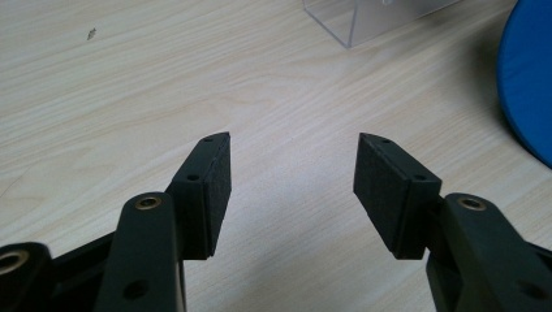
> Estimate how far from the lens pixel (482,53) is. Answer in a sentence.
In this image, the depth of pixel (482,53) is roughly 0.207 m.
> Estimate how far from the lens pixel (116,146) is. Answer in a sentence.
In this image, the depth of pixel (116,146) is roughly 0.178 m.
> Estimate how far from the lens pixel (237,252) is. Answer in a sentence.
In this image, the depth of pixel (237,252) is roughly 0.141 m.
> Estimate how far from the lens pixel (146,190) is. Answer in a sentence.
In this image, the depth of pixel (146,190) is roughly 0.161 m.
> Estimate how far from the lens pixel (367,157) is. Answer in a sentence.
In this image, the depth of pixel (367,157) is roughly 0.099 m.
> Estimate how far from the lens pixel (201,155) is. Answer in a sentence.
In this image, the depth of pixel (201,155) is roughly 0.090 m.
